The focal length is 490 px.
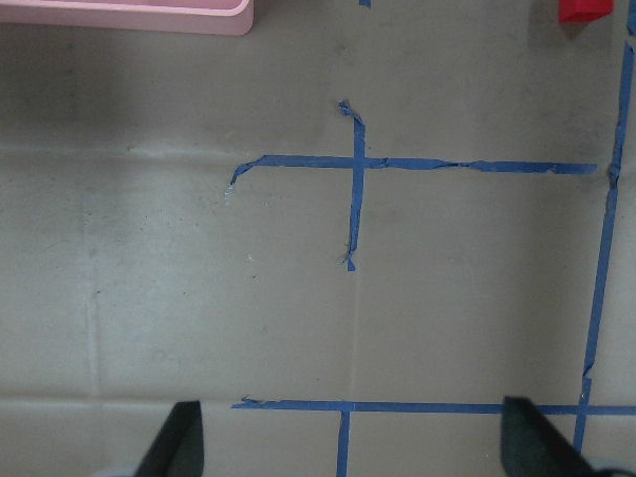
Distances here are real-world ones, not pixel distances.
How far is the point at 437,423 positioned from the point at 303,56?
0.376 m

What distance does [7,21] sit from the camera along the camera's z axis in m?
0.406

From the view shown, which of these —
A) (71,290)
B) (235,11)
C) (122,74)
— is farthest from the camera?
(71,290)

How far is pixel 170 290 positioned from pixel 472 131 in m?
0.314

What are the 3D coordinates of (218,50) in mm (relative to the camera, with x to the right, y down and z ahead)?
(-86, -163, 421)

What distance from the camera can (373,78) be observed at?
430 mm

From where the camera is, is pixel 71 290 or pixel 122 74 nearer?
pixel 122 74

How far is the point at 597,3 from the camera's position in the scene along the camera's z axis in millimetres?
395

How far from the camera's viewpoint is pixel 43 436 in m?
0.483

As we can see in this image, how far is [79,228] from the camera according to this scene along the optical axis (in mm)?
446

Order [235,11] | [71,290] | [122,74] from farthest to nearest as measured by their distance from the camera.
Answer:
[71,290] → [122,74] → [235,11]

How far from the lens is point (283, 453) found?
496 millimetres

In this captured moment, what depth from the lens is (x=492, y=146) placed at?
444 millimetres

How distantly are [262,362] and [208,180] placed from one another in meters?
0.182

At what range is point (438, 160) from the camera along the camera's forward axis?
445mm

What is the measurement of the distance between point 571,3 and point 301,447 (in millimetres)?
473

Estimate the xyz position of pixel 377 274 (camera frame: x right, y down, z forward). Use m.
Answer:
(0.056, 0.034, 0.464)

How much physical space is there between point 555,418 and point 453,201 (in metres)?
0.249

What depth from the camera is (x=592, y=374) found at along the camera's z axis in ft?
1.609

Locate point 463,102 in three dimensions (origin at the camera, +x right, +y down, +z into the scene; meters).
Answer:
(0.129, -0.121, 0.436)

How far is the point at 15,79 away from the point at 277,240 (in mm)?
268

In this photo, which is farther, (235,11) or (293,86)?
(293,86)

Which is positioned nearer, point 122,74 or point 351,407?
point 122,74
